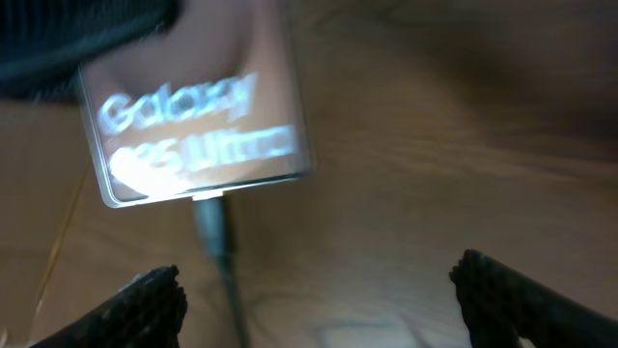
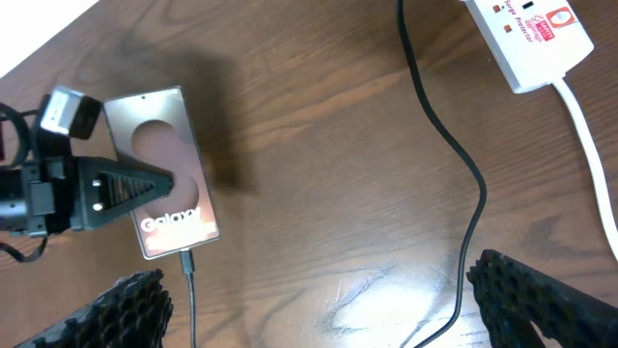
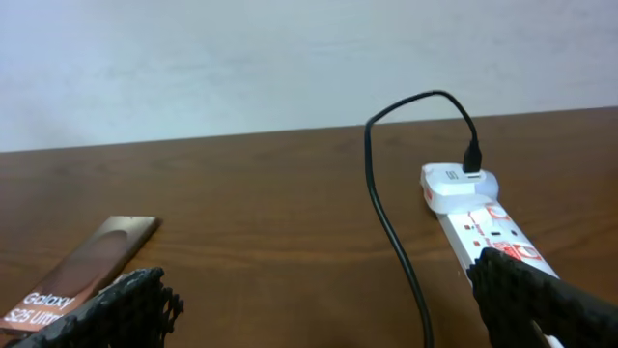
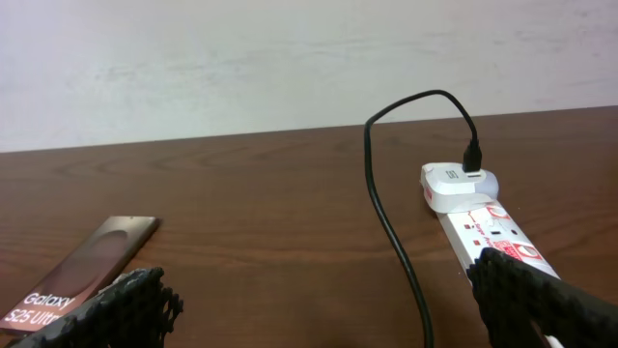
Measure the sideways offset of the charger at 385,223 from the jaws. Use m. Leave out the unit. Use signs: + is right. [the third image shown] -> 0.047
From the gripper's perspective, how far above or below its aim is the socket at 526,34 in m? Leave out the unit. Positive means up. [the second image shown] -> 0.069
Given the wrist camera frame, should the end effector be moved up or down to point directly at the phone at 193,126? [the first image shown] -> up
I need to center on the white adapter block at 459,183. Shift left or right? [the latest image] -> right
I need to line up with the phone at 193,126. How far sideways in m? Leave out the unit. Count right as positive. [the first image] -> -0.039
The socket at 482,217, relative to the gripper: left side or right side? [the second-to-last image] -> right
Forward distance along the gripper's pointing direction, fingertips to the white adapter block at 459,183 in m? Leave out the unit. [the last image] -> 0.216
